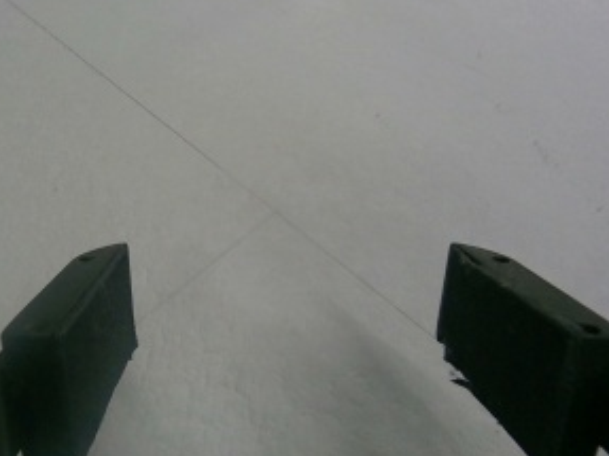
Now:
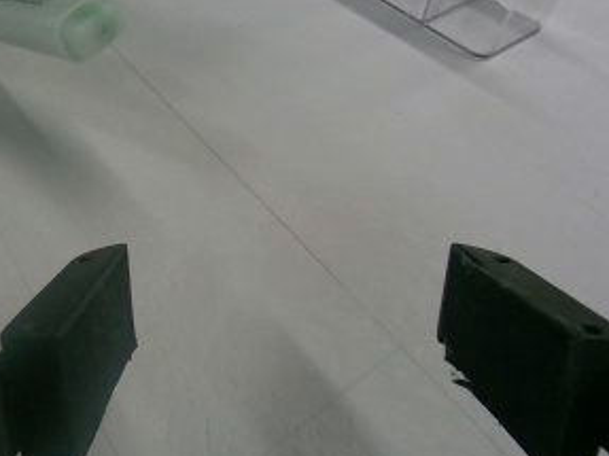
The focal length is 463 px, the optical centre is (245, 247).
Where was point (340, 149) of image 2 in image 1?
[224, 53]
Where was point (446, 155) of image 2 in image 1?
[330, 44]
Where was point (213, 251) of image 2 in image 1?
[96, 158]
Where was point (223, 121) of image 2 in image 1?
[110, 46]
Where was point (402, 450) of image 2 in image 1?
[276, 303]
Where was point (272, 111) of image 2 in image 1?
[158, 30]
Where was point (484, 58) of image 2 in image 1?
out of view
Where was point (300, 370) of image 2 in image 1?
[178, 248]
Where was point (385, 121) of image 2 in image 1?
[270, 23]
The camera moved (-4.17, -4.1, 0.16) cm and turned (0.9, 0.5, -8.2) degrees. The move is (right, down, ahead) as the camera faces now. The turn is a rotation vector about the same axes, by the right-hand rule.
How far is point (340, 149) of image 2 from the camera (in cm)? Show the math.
Match in image 1: (224, 53)
Lens distortion: small
With the camera's turn undone = (224, 53) rotated by (-0.9, -0.5, 8.2) degrees = (247, 60)
Disparity in x = 247 - 340 = -93 px
Pixels from centre = 247 - 245 = 2 px
Depth = (focal length * move right - pixels from centre * move ahead) / disparity = (463 * (-4.17) - 2 * 0.16) / (-93) = (-1930.71 - 0.32) / (-93) = -1931.03 / (-93) = 20.8 cm
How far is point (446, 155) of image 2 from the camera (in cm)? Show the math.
Match in image 1: (330, 44)
Lens distortion: small
With the camera's turn undone = (330, 44) rotated by (-0.9, -0.5, 8.2) degrees = (353, 67)
Disparity in x = 353 - 446 = -93 px
Pixels from centre = 353 - 245 = 108 px
Depth = (focal length * move right - pixels from centre * move ahead) / disparity = (463 * (-4.17) - 108 * 0.16) / (-93) = (-1930.71 - 17.28) / (-93) = -1947.99 / (-93) = 20.9 cm
